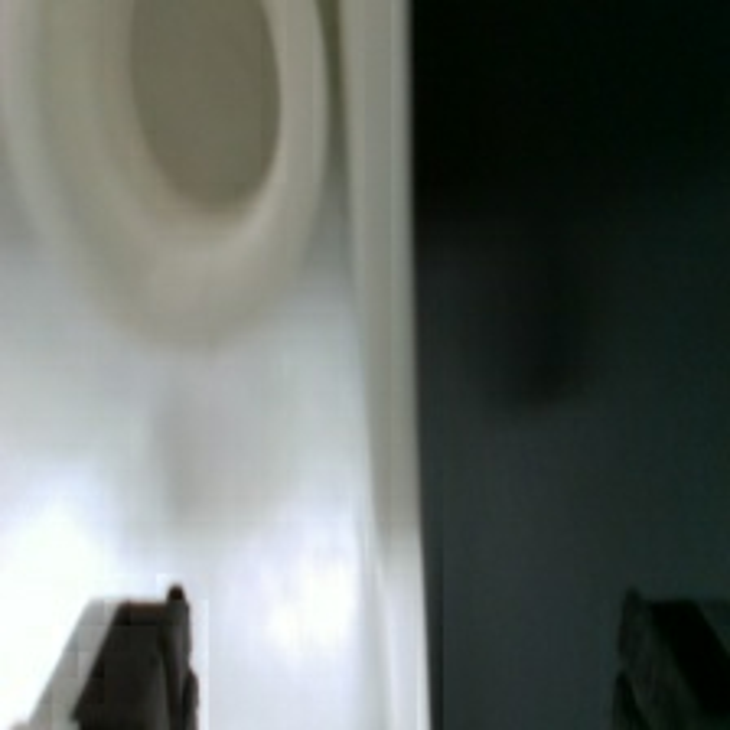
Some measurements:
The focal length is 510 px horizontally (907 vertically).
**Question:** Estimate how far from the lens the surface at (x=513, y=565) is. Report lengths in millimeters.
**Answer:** 109 millimetres

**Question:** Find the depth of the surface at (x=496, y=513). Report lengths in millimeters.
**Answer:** 105 millimetres

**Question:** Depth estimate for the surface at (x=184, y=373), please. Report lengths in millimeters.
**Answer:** 91 millimetres

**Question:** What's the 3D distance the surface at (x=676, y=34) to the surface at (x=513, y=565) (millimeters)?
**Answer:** 63 millimetres

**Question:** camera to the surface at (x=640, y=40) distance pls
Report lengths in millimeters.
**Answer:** 87 millimetres

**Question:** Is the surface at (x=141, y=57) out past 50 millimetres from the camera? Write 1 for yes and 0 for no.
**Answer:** 1

